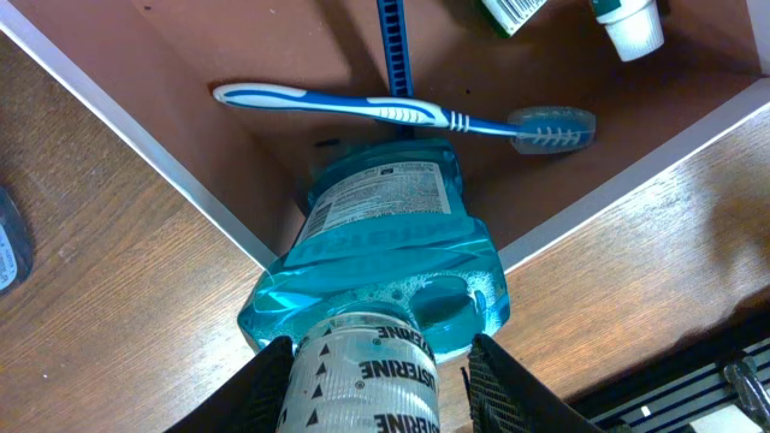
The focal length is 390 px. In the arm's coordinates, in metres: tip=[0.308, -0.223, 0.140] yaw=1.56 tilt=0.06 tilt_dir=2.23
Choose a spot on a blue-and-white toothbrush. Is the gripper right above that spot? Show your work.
Blue-and-white toothbrush: at (551, 130)
Spot straight below the gripper: (372, 172)
Gap right in the picture ≈ 0.082 m
Gap up in the picture ≈ 0.034 m
Picture right, in the arm's axes = (cos(yaw), sin(yaw)) = (cos(1.56), sin(1.56)) = (0.011, 1.000)
Picture up, in the arm's axes = (-sin(yaw), cos(yaw)) = (-1.000, 0.011)
Move = gap right * picture right + gap up * picture up = 0.082 * (0.011, 1.000) + 0.034 * (-1.000, 0.011) = (-0.033, 0.082) m
Goal = tip + move = (0.308, -0.223) + (-0.033, 0.082) = (0.275, -0.141) m
Distance to move = sqrt((-0.033)^2 + 0.082^2) = 0.088 m
Lined up (within 0.02 m)? 0.088 >= 0.02, so no
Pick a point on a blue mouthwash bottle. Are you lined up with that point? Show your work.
Blue mouthwash bottle: at (391, 257)
Spot straight below the gripper: (372, 172)
Gap right in the picture ≈ 0.004 m
Gap up in the picture ≈ 0.013 m, after correcting for the viewing angle (in raw pixels, the point is below the landing spot)
Picture right, in the arm's axes = (cos(yaw), sin(yaw)) = (cos(1.56), sin(1.56)) = (0.011, 1.000)
Picture up, in the arm's axes = (-sin(yaw), cos(yaw)) = (-1.000, 0.011)
Move = gap right * picture right + gap up * picture up = 0.004 * (0.011, 1.000) + 0.013 * (-1.000, 0.011) = (-0.013, 0.004) m
Goal = tip + move = (0.308, -0.223) + (-0.013, 0.004) = (0.295, -0.219) m
Distance to move = sqrt((-0.013)^2 + 0.004^2) = 0.014 m
Lined up (within 0.02 m)? 0.014 < 0.02, so yes
